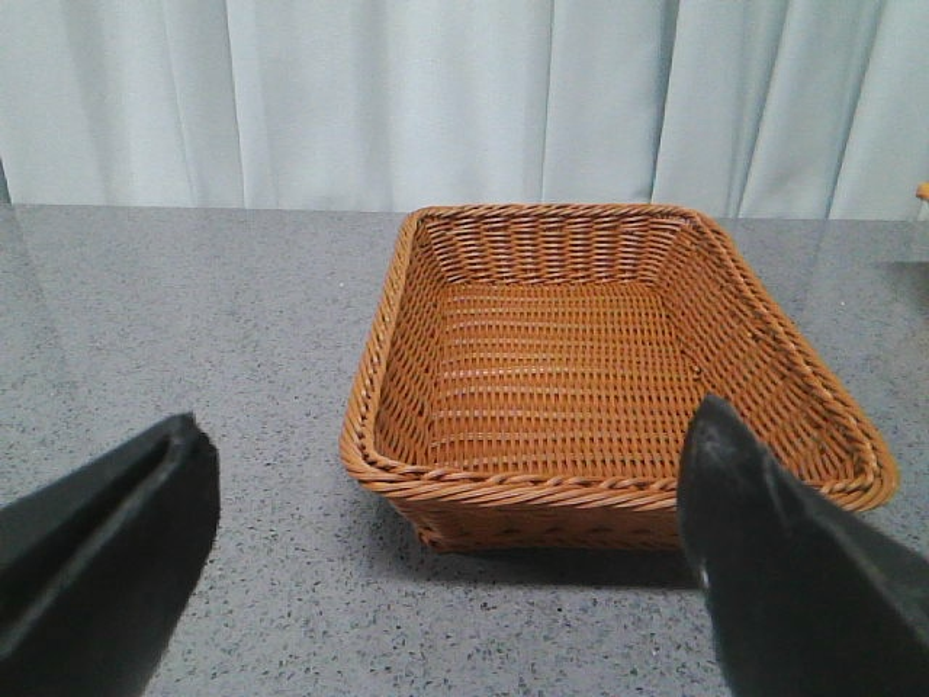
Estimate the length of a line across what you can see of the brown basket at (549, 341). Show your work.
Real size ≈ 24.4 cm
Edges: (355, 378), (833, 374)
Size in the image = √((833 − 355)² + (378 − 374)²) = 478 px
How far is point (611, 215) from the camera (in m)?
0.58
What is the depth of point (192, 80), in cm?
69.6
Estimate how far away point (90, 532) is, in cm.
7.3
